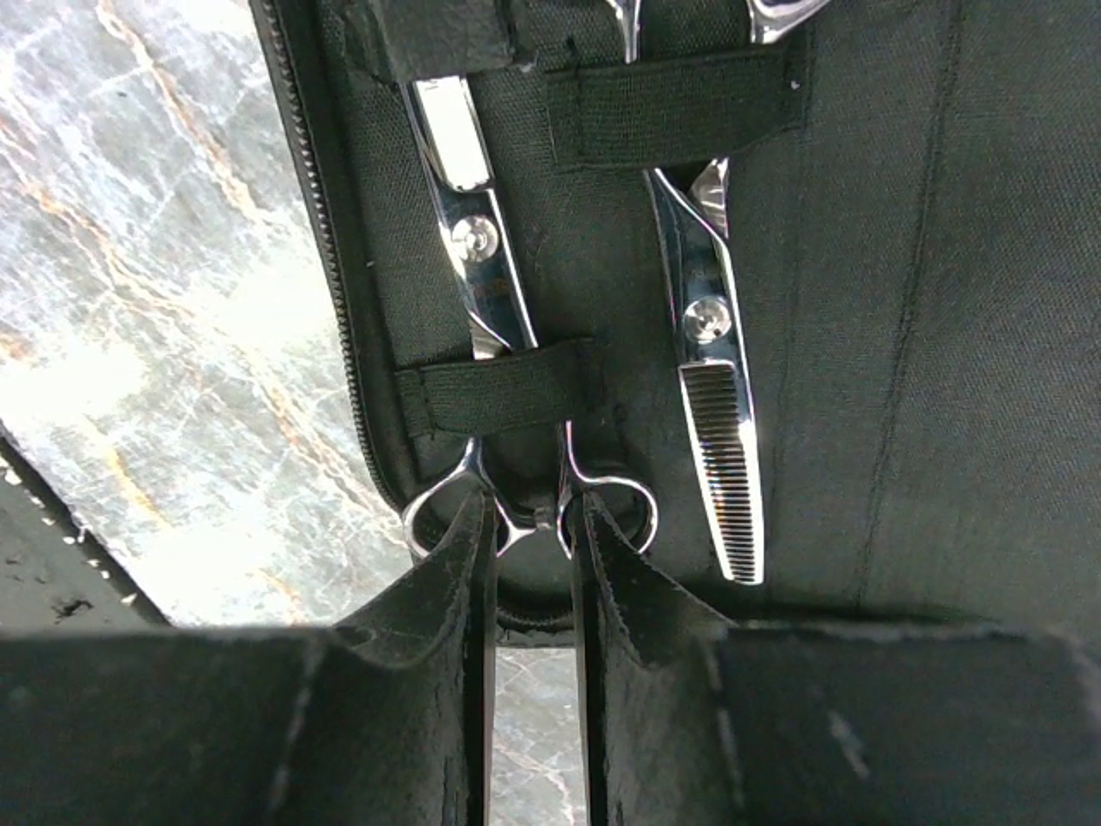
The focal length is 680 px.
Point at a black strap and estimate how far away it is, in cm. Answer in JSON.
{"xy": [663, 112], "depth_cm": 10.4}
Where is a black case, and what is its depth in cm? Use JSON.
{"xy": [912, 141], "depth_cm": 11.4}
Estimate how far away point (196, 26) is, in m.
0.11
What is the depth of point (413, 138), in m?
0.11
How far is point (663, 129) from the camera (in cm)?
10.6
